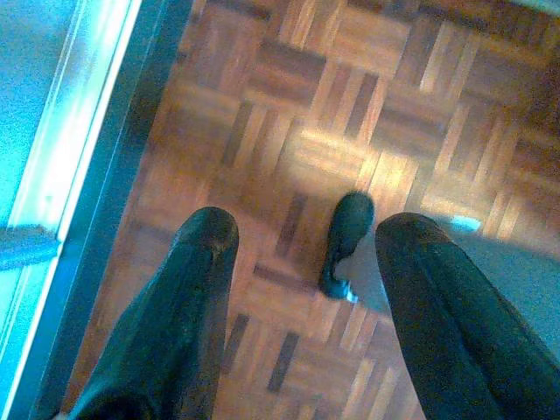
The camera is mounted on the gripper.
Point to a black shoe. If it isn't there, say 'absent'.
x=345, y=240

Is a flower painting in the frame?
No.

